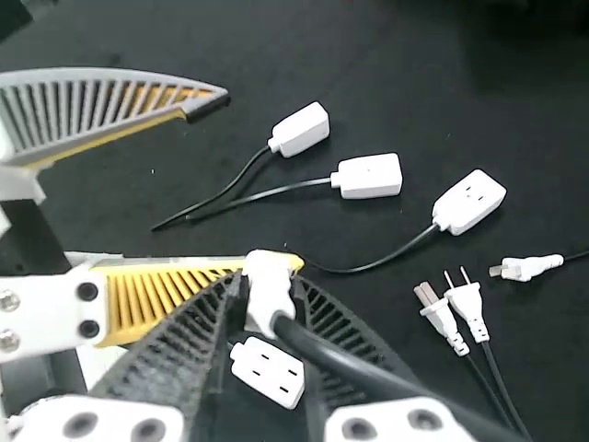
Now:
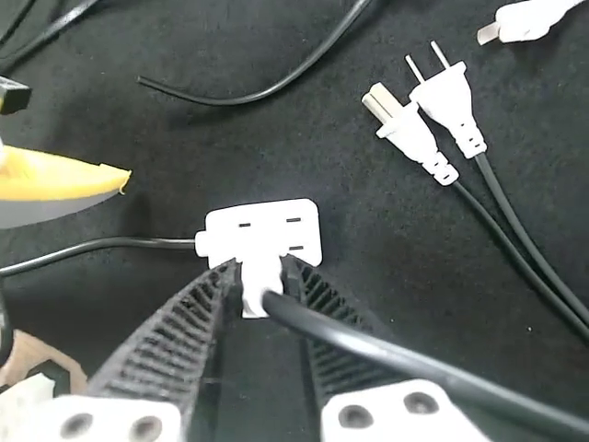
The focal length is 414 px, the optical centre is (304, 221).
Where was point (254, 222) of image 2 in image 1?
hidden
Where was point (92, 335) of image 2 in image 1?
hidden
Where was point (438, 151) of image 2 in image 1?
[458, 332]
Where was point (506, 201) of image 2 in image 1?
[498, 376]
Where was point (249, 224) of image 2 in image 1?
hidden
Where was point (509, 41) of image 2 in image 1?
[507, 279]
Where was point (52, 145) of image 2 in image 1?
hidden
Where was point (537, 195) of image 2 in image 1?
[519, 378]
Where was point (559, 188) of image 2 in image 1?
[534, 377]
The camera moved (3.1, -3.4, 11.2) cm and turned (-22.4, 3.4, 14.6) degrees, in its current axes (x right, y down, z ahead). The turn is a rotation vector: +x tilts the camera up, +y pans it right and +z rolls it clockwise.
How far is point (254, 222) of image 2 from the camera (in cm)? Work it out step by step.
In image 1: hidden, so can't triangulate
Depth by eye ≈ 16.3 cm
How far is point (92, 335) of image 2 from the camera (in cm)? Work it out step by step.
In image 1: hidden, so can't triangulate
Depth by eye ≈ 19.7 cm
